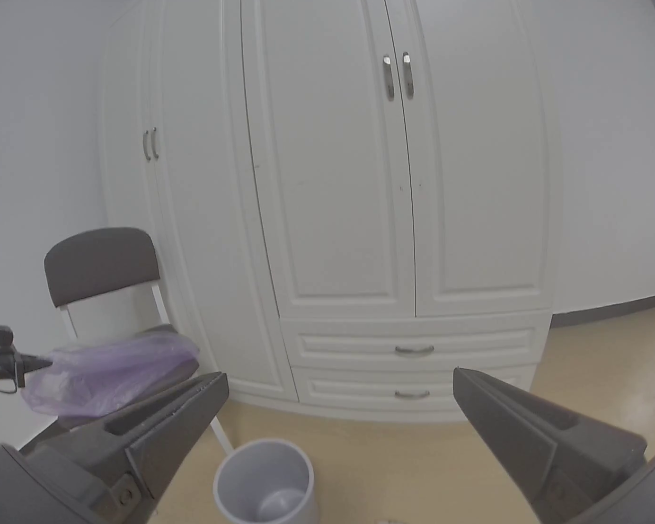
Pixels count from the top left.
When you look at this picture and think about how far things are from the camera, which would you say is nearer, the point at x=393, y=275 or the point at x=147, y=162?

the point at x=393, y=275

Please report the distance between the lens and the point at x=262, y=236.

about 26.5 inches

What depth does the camera see the point at x=496, y=340 at?

about 22.9 inches

For this image, determine the depth of the point at x=476, y=440.

about 24.3 inches

For this image, determine the depth of the point at x=526, y=309.

about 21.2 inches

Estimate how far the point at x=476, y=440 lies from the point at x=262, y=236 in the physical scene.

about 36.9 inches

please estimate depth for the point at x=363, y=38

about 17.8 inches

